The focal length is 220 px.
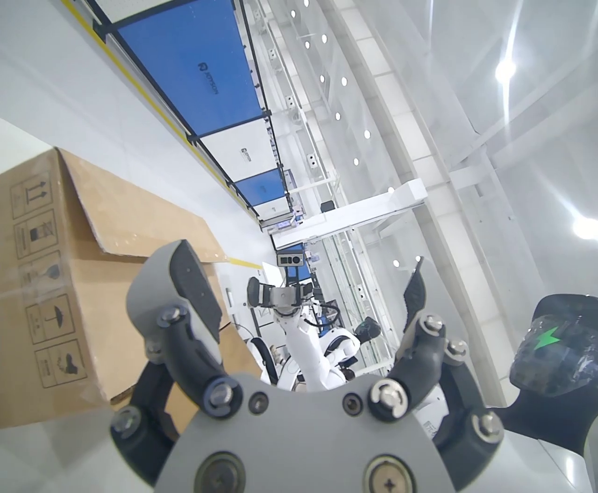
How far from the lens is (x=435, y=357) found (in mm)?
73

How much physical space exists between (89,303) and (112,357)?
0.052 meters

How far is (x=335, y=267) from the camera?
7365 millimetres

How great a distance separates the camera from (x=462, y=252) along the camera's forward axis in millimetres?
4668

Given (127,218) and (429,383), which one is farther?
(127,218)

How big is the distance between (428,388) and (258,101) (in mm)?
3166

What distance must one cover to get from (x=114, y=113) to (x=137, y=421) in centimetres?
226.3

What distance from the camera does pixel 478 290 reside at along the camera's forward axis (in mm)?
4615

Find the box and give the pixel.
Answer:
(48, 279)

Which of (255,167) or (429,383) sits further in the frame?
(255,167)

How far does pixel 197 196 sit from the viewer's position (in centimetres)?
266.8

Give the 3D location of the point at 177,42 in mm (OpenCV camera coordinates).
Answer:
(-1086, -1723, 1762)

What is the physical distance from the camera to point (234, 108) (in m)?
2.607

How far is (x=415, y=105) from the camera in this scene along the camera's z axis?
15.390 ft

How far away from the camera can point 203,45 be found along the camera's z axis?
72.82 inches

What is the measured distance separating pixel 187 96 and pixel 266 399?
300.8 centimetres

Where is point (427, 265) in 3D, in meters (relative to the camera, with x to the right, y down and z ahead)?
(0.061, 0.010, 0.111)

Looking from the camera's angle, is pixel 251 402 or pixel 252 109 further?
pixel 252 109
